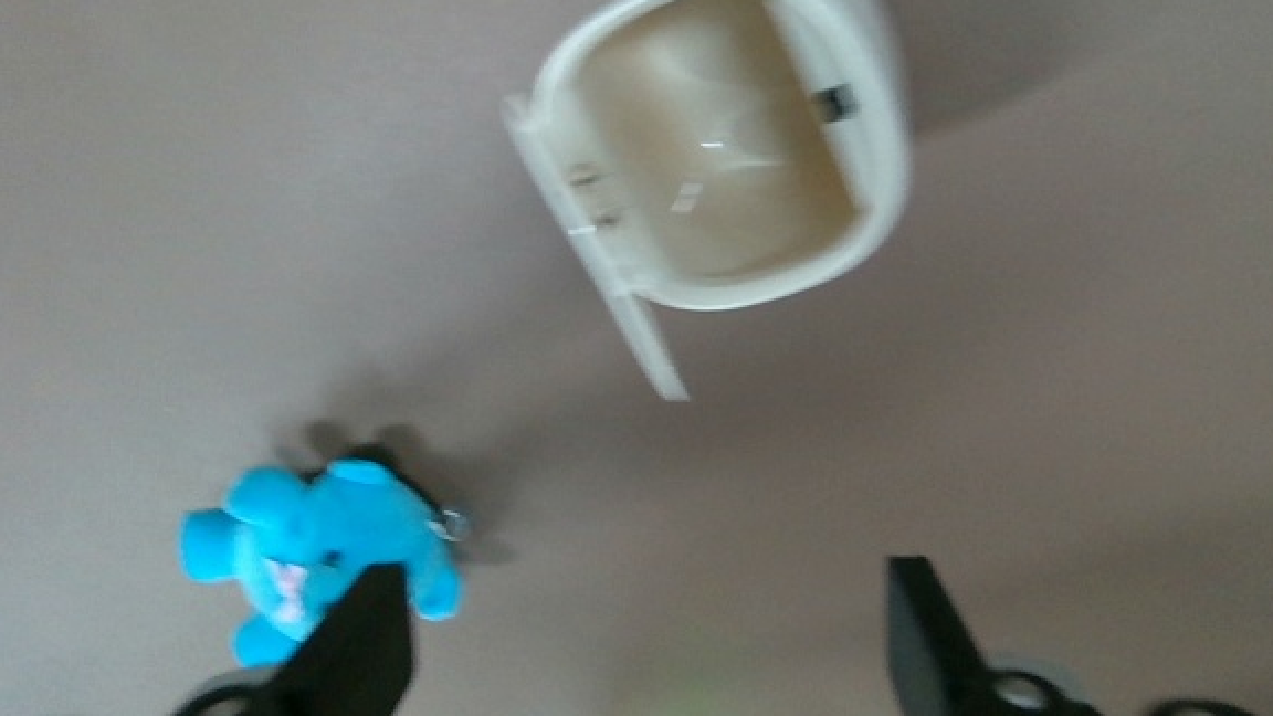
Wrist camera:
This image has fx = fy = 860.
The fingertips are 32 centimeters off the tabletop.
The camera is 42 centimeters above the tabletop.
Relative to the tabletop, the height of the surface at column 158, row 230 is 0 centimeters.
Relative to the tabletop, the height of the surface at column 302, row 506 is 9 centimeters.
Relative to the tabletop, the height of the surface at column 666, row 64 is 5 centimeters.
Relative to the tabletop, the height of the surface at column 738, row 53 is 5 centimeters.
